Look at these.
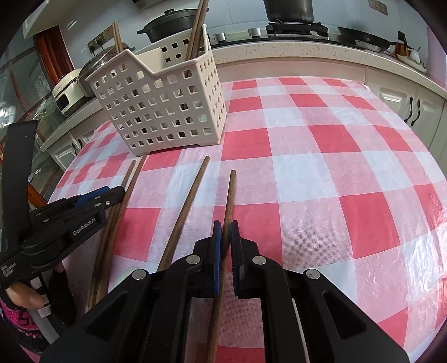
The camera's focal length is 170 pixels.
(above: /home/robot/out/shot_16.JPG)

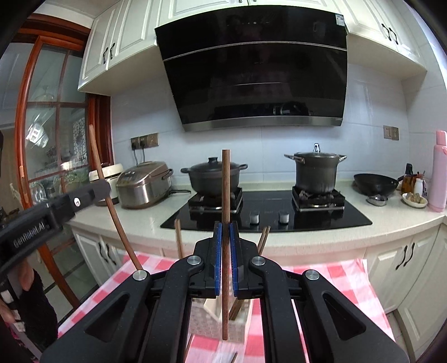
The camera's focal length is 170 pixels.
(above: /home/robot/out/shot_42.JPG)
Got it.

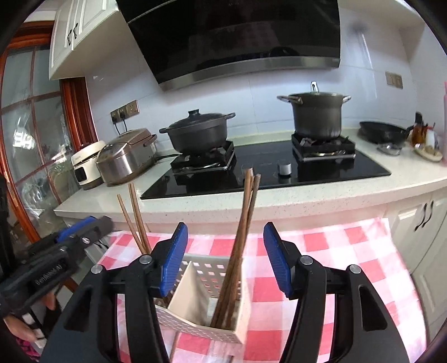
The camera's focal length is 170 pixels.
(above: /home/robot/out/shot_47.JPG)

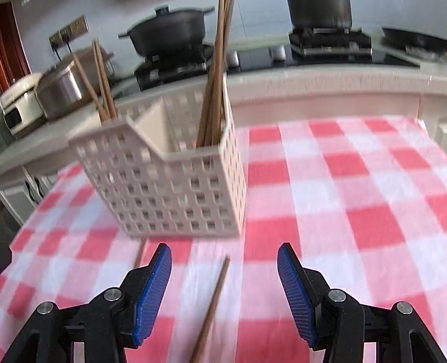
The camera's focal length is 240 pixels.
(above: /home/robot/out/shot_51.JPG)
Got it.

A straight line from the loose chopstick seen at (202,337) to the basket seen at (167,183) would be 5.3 in long.
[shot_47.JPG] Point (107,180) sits 27.7 in from the camera.
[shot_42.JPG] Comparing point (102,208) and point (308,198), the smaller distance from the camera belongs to point (308,198).
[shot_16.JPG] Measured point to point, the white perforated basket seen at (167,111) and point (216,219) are 5.1 in apart.
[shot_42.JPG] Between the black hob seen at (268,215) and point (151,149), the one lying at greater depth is point (151,149).
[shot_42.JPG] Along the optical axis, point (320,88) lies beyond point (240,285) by 22.9 in.
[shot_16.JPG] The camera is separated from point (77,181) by 10.2 in.
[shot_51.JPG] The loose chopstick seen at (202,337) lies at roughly 6.4 in from the camera.
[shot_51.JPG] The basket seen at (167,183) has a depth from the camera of 8.1 in.
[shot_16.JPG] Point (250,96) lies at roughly 11.5 in from the camera.
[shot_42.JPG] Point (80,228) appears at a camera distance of 27.7 in.
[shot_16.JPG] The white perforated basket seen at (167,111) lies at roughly 6.9 in from the camera.
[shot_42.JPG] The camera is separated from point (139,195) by 31.1 in.
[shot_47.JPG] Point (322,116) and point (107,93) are 50.3 in apart.
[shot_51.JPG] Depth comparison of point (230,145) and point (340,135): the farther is point (340,135).
